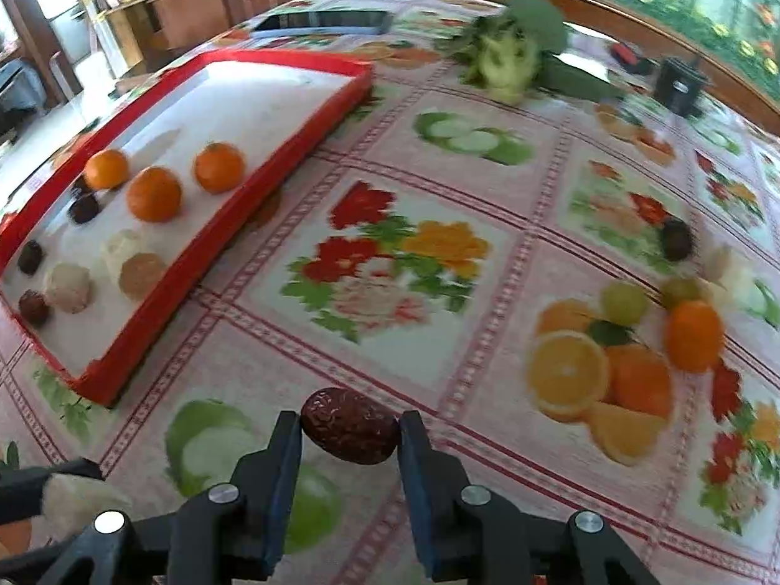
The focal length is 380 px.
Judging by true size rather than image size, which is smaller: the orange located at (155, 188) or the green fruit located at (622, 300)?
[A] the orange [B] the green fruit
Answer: B
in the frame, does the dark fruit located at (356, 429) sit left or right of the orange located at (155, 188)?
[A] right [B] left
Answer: A
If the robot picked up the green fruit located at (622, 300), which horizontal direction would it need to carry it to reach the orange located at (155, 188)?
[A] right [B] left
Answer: B
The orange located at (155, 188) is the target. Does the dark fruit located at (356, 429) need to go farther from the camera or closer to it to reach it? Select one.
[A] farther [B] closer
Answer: A
